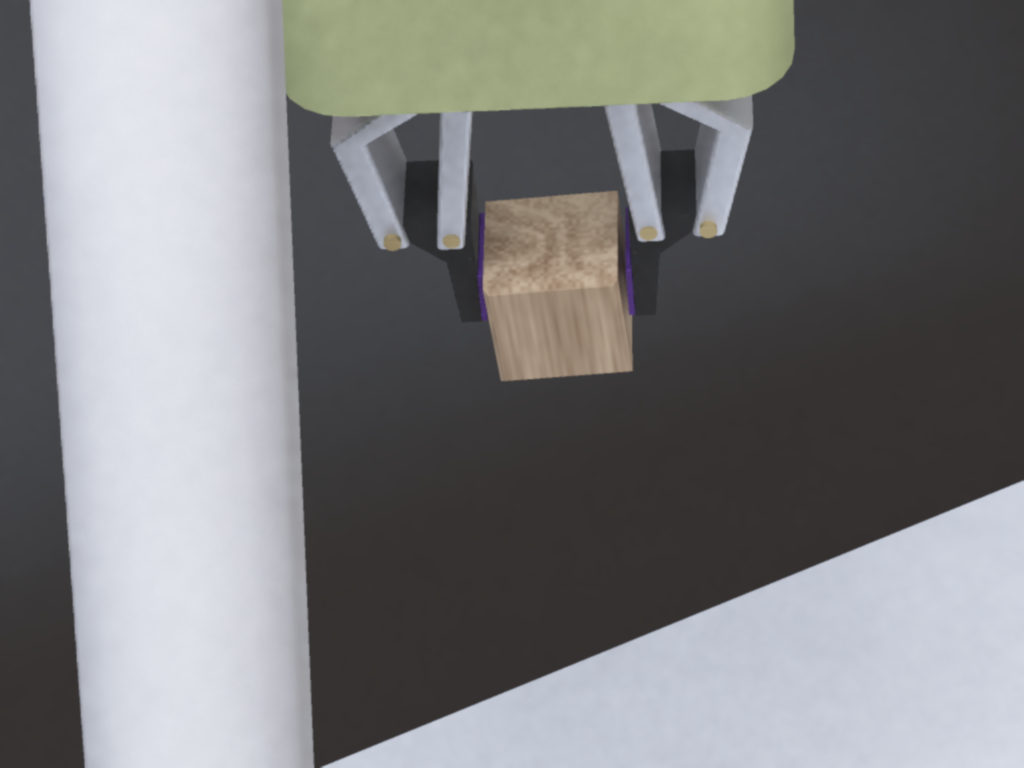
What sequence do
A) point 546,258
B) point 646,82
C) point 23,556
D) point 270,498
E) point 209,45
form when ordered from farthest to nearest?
point 23,556 > point 546,258 > point 646,82 > point 270,498 > point 209,45

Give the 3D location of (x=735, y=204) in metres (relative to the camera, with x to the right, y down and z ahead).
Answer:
(0.084, -0.067, 1.333)

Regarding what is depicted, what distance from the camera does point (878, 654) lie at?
122.0cm

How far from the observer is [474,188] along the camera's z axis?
35.90 inches

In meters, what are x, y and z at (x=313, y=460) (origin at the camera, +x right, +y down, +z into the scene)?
(-0.071, 0.027, 1.265)

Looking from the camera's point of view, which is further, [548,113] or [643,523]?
[643,523]

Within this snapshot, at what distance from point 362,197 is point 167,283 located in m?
0.279

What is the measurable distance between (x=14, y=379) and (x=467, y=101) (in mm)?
370

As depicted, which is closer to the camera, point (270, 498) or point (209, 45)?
point (209, 45)

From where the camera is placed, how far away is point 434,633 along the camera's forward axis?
1331 mm

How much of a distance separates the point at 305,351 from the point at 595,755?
0.181m

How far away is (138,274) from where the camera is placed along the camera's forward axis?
1.998 feet

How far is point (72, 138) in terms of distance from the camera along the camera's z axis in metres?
0.603

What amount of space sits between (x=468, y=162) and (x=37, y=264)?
0.323 metres

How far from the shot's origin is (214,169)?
604 mm

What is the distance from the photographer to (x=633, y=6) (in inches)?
32.48

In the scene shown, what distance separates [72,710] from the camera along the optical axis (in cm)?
124.7

